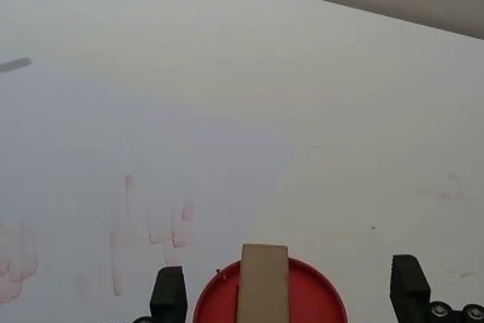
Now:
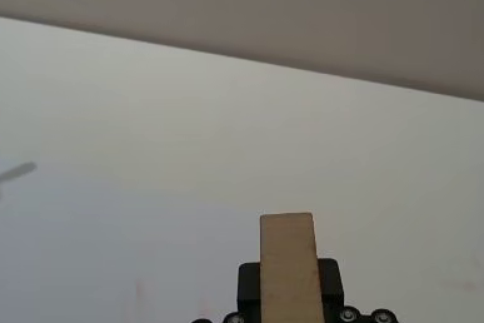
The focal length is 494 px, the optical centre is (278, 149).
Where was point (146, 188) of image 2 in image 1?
[139, 88]
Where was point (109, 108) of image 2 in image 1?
[107, 15]
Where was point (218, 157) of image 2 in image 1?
[211, 66]
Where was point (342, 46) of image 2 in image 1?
out of view
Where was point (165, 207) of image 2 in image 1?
[156, 106]
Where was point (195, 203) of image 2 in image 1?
[186, 105]
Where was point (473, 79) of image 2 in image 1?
[470, 13]
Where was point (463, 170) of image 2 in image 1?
[450, 96]
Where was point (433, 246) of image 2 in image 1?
[412, 158]
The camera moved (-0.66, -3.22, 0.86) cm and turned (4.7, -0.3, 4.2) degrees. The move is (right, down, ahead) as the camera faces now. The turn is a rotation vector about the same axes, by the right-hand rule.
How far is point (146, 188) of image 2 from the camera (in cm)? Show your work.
In image 1: (139, 88)
Lens distortion: small
With the camera's turn undone = (139, 88) rotated by (-4.7, 0.3, -4.2) degrees = (140, 139)
Disparity in y = 139 - 188 = -49 px
Pixels from centre = 139 - 149 = -10 px
Depth = (focal length × move down - pixels from centre × move ahead) / disparity = (494 × (-3.22) - (-10) × 0.86) / (-49) = (-1590.68 - (-8.6)) / (-49) = -1582.08 / (-49) = 32.3 cm
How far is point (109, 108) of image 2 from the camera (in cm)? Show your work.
In image 1: (107, 15)
Lens distortion: small
With the camera's turn undone = (107, 15) rotated by (-4.7, 0.3, -4.2) degrees = (105, 70)
Disparity in y = 70 - 108 = -38 px
Pixels from centre = 70 - 149 = -79 px
Depth = (focal length × move down - pixels from centre × move ahead) / disparity = (494 × (-3.22) - (-79) × 0.86) / (-38) = (-1590.68 - (-67.94)) / (-38) = -1522.74 / (-38) = 40.1 cm
